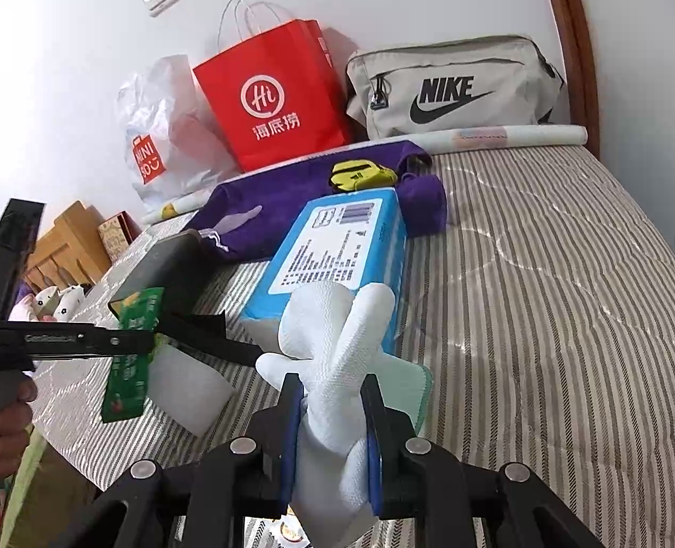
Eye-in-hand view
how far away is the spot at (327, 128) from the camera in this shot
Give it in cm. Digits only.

55.2

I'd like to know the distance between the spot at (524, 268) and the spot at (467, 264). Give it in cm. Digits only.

5.1

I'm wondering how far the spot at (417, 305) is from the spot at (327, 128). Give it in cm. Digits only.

42.5

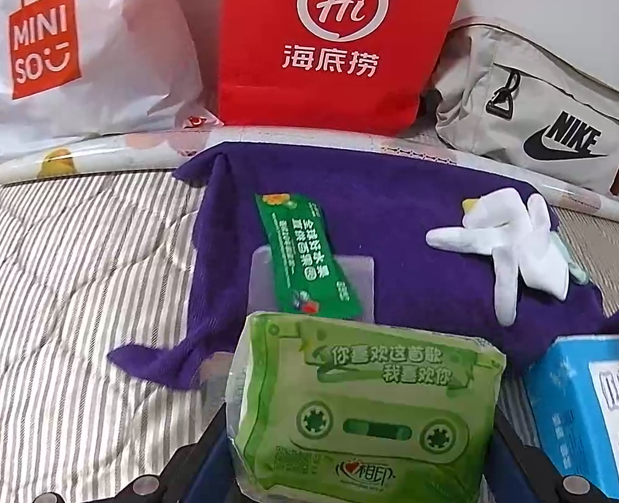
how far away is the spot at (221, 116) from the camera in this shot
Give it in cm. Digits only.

40.2

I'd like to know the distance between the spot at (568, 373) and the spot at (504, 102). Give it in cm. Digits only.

32.1

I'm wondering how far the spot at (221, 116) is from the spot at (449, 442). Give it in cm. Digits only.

40.3

